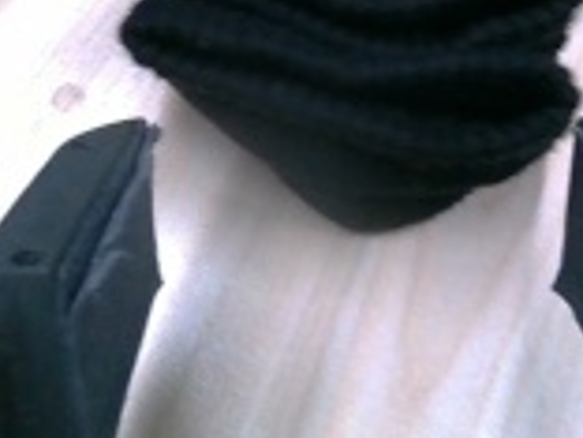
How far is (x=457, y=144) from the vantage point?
0.455 ft

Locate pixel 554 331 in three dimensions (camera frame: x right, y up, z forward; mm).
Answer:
(48, -20, 150)

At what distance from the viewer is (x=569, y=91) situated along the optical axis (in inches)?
5.43

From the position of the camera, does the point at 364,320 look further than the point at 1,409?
Yes

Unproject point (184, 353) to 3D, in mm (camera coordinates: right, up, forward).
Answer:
(-17, -22, 136)

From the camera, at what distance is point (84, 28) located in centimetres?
15.8

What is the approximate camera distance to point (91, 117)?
150 millimetres

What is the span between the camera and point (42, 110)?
0.489ft

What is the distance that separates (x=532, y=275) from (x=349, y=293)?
1.41 inches

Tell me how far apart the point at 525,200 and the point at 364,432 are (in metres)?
0.056

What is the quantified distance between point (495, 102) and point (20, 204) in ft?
0.289

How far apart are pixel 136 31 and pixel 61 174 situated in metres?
0.059

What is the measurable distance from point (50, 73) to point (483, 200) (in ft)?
0.285

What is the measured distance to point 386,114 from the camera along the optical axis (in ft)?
0.457

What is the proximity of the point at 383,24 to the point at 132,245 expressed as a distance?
0.240ft

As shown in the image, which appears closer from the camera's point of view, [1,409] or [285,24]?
[1,409]

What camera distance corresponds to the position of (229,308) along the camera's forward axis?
0.140 metres

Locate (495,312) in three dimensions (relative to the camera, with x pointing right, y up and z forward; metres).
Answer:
(0.037, -0.016, 0.149)

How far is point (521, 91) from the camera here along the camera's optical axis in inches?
5.48

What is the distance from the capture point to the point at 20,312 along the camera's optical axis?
6.9 centimetres

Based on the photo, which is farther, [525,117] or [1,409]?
[525,117]
